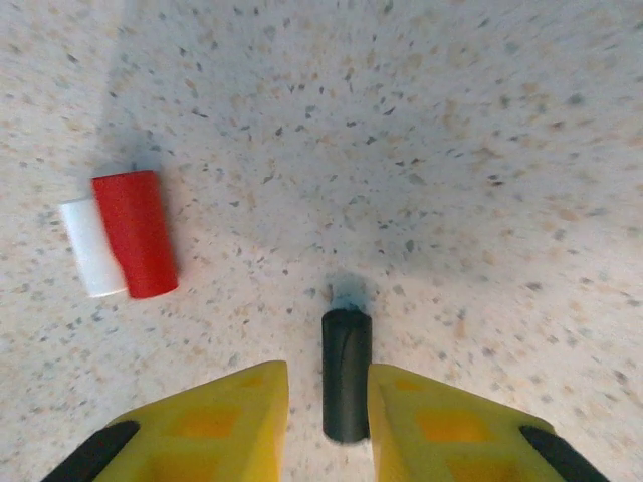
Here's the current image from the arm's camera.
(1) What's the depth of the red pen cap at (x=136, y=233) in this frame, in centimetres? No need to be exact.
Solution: 11 centimetres
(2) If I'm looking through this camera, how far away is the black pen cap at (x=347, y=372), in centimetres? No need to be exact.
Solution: 11 centimetres
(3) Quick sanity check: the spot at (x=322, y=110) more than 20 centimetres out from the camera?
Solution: No
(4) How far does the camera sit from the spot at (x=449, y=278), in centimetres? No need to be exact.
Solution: 11 centimetres
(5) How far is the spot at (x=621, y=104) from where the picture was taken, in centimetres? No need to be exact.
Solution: 10 centimetres
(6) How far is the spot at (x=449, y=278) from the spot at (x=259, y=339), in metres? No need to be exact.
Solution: 0.06 metres
